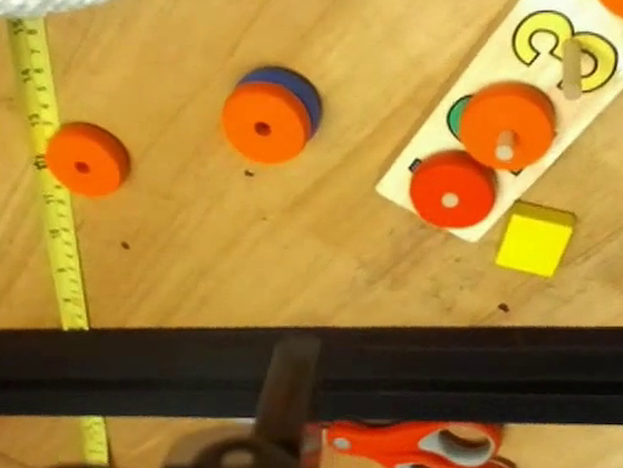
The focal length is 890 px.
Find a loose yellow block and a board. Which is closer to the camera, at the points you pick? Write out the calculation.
Loose yellow block: pixel (536, 238), depth ≈ 40.2 cm
Board: pixel (492, 65), depth ≈ 34.1 cm
Compare the depths: 34.1 < 40.2
Closer to the camera: board
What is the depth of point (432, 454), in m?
0.533
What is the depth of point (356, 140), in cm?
39.1
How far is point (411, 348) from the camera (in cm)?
46.8
